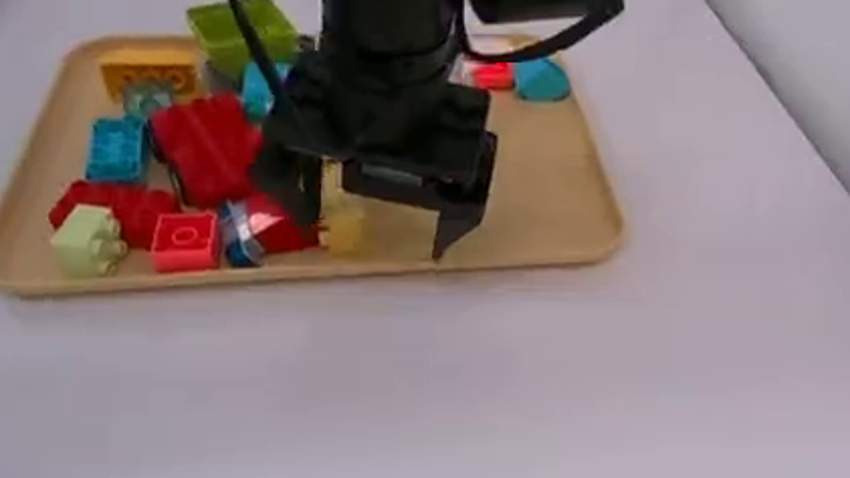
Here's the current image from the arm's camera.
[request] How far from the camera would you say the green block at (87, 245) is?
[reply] around 425 mm
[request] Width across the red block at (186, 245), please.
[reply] around 37 mm
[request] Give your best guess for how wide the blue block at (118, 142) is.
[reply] around 35 mm
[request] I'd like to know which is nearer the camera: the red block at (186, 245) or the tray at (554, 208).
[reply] the red block
